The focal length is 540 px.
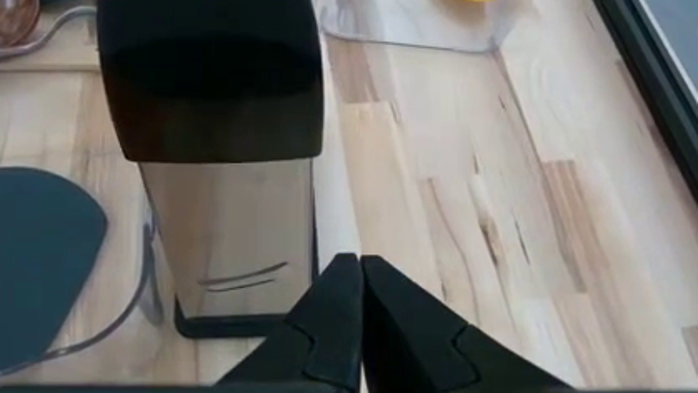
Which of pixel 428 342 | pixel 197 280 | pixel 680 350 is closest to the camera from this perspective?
pixel 428 342

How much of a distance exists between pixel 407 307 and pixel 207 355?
0.235 m

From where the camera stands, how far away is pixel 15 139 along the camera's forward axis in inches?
13.10

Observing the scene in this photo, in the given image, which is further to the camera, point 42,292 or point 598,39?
point 598,39

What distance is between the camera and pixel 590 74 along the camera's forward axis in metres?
0.418

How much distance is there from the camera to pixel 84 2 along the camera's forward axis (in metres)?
0.389

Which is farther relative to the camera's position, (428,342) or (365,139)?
(365,139)

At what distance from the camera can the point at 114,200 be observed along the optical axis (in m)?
0.322

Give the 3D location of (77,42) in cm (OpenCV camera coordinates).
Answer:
(-19.6, -11.1, 37.2)

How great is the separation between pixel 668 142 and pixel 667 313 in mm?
127

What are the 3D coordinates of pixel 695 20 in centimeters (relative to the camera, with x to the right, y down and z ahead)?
(108.7, -55.5, 177.0)

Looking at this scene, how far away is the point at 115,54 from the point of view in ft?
0.372

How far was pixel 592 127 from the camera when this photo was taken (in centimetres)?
39.4

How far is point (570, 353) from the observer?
1.031 ft

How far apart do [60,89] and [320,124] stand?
28.8 cm

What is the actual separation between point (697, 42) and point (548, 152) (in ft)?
5.534

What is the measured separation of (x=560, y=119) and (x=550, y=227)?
8.8 cm

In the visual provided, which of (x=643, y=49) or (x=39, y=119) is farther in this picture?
(x=643, y=49)

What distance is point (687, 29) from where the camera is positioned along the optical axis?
1.743 m

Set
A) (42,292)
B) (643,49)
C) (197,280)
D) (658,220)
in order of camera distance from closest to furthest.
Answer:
1. (197,280)
2. (42,292)
3. (658,220)
4. (643,49)

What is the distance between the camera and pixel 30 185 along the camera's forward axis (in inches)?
12.36

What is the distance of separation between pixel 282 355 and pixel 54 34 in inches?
15.60

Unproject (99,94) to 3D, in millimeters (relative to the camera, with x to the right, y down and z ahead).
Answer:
(-171, -70, 356)
